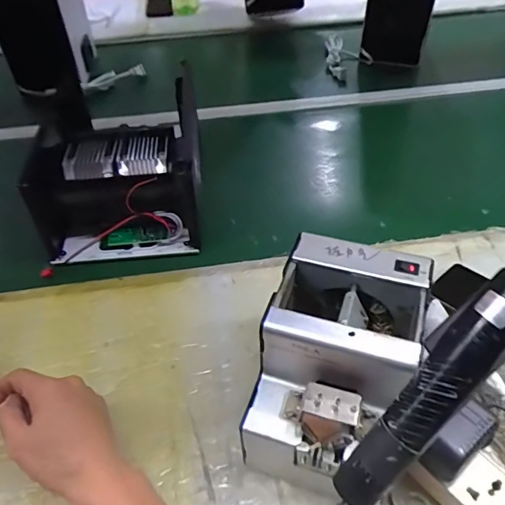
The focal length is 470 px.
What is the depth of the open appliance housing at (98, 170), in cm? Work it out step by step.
Edges: (183, 62), (182, 254)
Real size: about 27.7 cm
Size in the image = sqrt((183 - 182)^2 + (254 - 62)^2) = 192 px
Distance from the camera = focal length * real size / size in the image = 470 * 27.7 / 192 = 67.8 cm
